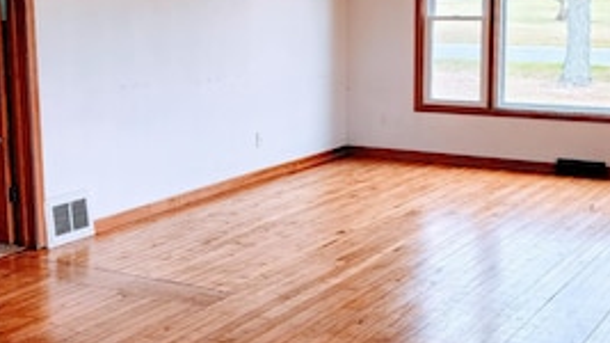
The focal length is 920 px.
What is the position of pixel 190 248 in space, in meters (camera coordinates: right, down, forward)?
(-0.66, 0.44, 5.36)

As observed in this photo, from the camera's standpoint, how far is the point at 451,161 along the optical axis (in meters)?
7.98

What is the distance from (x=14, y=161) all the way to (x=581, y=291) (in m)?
3.19

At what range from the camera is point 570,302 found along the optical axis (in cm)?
435

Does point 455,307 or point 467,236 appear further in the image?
point 467,236

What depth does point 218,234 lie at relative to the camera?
18.6ft

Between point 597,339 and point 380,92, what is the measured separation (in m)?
4.63

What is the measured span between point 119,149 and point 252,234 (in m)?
1.04

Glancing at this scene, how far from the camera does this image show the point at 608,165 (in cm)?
732

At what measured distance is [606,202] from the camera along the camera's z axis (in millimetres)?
6462

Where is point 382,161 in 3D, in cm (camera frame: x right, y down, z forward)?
(69, -10, 823)

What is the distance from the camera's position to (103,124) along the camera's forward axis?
5.77 metres

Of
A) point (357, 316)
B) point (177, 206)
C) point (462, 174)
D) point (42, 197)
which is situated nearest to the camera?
point (357, 316)

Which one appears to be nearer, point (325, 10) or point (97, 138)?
point (97, 138)

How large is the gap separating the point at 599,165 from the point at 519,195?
102cm

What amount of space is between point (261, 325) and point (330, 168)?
3.91m

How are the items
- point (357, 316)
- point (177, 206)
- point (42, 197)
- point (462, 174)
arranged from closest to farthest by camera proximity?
point (357, 316)
point (42, 197)
point (177, 206)
point (462, 174)

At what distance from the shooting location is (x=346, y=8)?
823cm

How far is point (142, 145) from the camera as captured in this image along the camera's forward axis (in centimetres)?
609

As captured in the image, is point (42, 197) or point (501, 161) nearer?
point (42, 197)

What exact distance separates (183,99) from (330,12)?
2.14m

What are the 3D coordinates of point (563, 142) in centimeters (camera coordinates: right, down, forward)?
(210, -23, 749)

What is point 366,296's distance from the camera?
4453 mm
